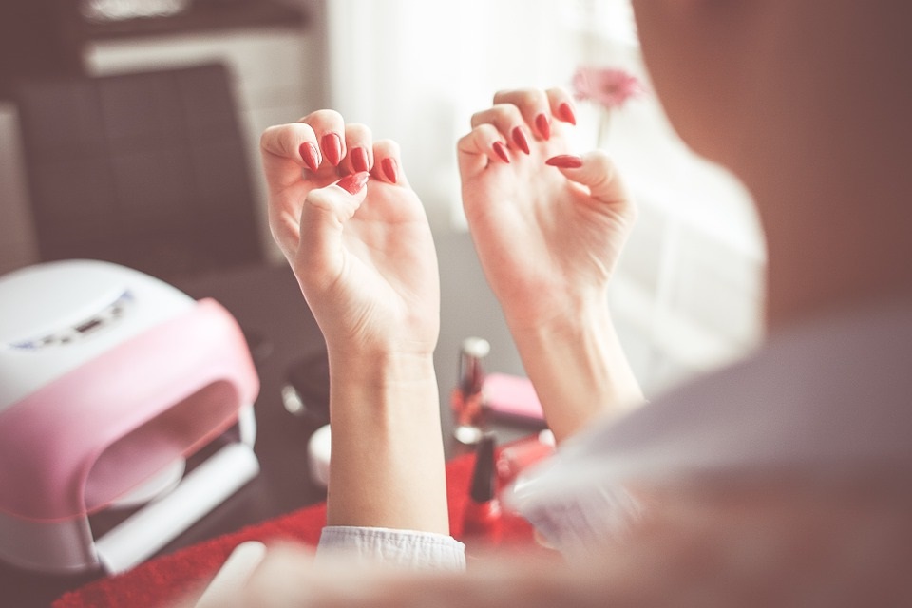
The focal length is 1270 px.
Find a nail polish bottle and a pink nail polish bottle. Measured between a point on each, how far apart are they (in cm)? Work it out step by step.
Nail polish bottle: pixel (470, 392), depth ≈ 88.2 cm
Pink nail polish bottle: pixel (483, 499), depth ≈ 77.2 cm
Offset in the image plane ≈ 5.7 cm
Depth offset = 88.2 - 77.2 = 11.0 cm
Straight-line distance = √(offset in the image plane² + depth offset²) = √(5.7² + 11.0²) = 12.4 cm
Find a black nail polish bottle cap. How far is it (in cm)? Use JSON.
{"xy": [484, 470], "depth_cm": 77.2}
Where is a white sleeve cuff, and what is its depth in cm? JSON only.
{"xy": [394, 548], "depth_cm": 65.0}
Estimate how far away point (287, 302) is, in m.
1.05
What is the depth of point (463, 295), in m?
1.08
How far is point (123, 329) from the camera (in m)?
0.79
